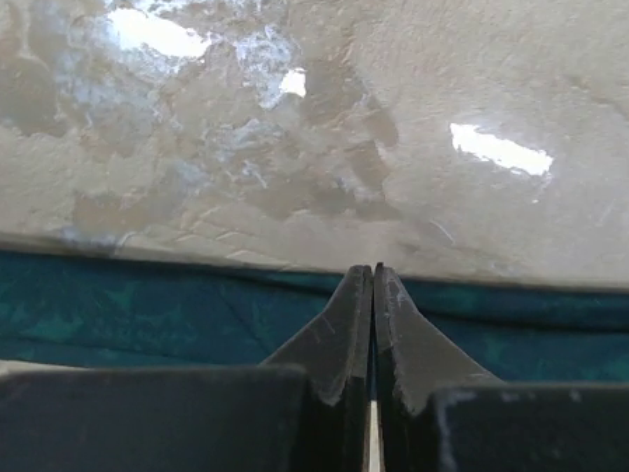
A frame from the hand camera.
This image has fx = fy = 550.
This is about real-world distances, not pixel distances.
Tell me the distance between the point at [441, 327] and the point at [238, 143]. Answer: 0.086m
Estimate the distance from the camera to the point at [441, 327]. Answer: 0.177m
what depth is the point at [342, 101] at Answer: 0.148m
depth of the point at [594, 95] Answer: 0.139m
I'd like the distance from the camera to the point at [203, 2]. Answer: 0.139m
How far into the scene is the point at [384, 41], counting from the camera? Answer: 0.139m
Where along the depth axis is the point at [238, 143], counting from the camera? Answer: 0.158m
Please tell me the depth of the point at [97, 63] as seen from the camera. Answer: 0.151m
